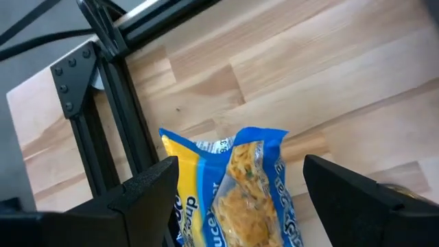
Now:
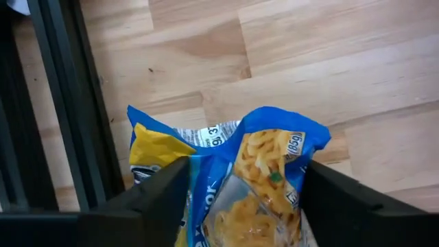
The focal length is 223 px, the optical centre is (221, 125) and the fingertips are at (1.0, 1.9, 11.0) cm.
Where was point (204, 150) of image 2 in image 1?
[212, 156]
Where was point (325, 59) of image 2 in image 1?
[295, 81]
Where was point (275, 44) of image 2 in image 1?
[257, 77]
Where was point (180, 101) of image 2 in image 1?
[200, 127]
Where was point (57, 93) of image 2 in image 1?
[122, 134]
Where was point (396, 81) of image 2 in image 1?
[354, 88]
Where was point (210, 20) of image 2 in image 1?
[211, 69]
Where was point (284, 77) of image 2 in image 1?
[268, 99]
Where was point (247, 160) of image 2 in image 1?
[233, 164]
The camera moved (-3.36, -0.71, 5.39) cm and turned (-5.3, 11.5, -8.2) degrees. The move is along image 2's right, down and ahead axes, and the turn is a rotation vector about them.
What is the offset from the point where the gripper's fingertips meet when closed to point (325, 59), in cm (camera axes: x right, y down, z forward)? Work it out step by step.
In image 1: (295, 81)
Lens distortion: small
With the camera's turn undone = (295, 81) rotated by (5.3, -11.5, 8.2) degrees = (256, 69)
Parallax in x = 256 − 325 = -69 px
Pixels from centre = 256 − 221 = 35 px
Depth = (focal length × move right − pixels from centre × move ahead) / parallax = (223 × (-3.36) − 35 × 5.39) / (-69) = (-749.28 − 188.65) / (-69) = -937.93 / (-69) = 13.6 cm
Right of the camera = (x − centre x) × depth / focal length = (325 − 221) × 13.6 / 223 = 6.3 cm
Down from the camera = (y − centre y) × depth / focal length = (59 − 125) × 13.6 / 223 = -4.0 cm
Offset = (right, down, depth) − fingertips = (6.3, -4.0, 13.6) − (1.0, 1.9, 11.0) = (5.3, -5.9, 2.6) cm
Would closing now pinch that exact spot? no
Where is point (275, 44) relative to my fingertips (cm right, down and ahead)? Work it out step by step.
In image 1: (257, 77)
Lens distortion: small
With the camera's turn undone = (257, 77) rotated by (5.3, -11.5, 8.2) degrees = (220, 58)
Parallax in x = 220 − 275 = -55 px
Pixels from centre = 220 − 221 = -1 px
Depth = (focal length × move right − pixels from centre × move ahead) / parallax = (223 × (-3.36) − (-1) × 5.39) / (-55) = (-749.28 − (-5.39)) / (-55) = -743.89 / (-55) = 13.5 cm
Right of the camera = (x − centre x) × depth / focal length = (275 − 221) × 13.5 / 223 = 3.3 cm
Down from the camera = (y − centre y) × depth / focal length = (44 − 125) × 13.5 / 223 = -4.9 cm
Offset = (right, down, depth) − fingertips = (3.3, -4.9, 13.5) − (1.0, 1.9, 11.0) = (2.3, -6.8, 2.5) cm
Would closing now pinch that exact spot? no
